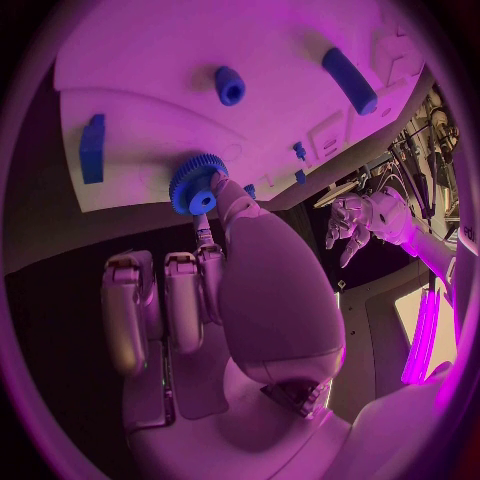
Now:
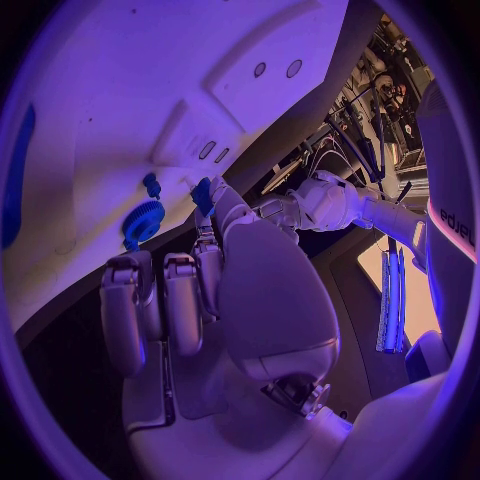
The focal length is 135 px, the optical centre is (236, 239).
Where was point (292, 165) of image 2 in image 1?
[348, 186]
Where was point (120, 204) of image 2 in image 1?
[274, 151]
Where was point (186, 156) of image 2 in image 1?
[321, 143]
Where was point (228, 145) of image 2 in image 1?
[336, 147]
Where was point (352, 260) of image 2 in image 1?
[389, 302]
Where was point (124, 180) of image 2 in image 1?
[292, 136]
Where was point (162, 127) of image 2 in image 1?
[325, 118]
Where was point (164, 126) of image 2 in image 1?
[326, 119]
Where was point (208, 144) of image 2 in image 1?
[332, 141]
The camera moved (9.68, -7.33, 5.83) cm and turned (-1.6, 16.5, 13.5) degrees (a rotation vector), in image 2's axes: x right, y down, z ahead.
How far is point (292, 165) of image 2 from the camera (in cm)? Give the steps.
Same point in image 1: (348, 186)
Lens distortion: too large to triangulate
Depth by eye ≈ 133.9 cm
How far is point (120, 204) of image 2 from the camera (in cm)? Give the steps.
Same point in image 1: (274, 151)
Lens distortion: too large to triangulate
Depth by eye ≈ 10.3 cm
